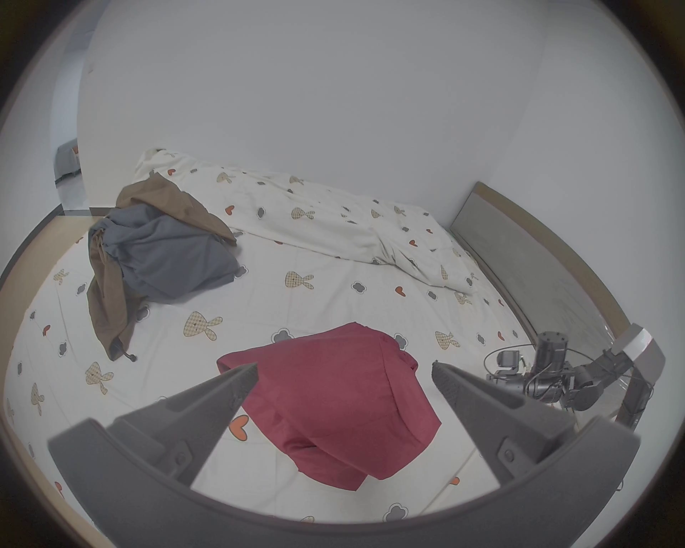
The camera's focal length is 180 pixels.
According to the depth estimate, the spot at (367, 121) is 0.767 meters from the camera.
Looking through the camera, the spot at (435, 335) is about 0.485 meters away.
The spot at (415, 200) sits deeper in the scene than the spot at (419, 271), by 0.459 meters.
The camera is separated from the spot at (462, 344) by 0.485 meters.
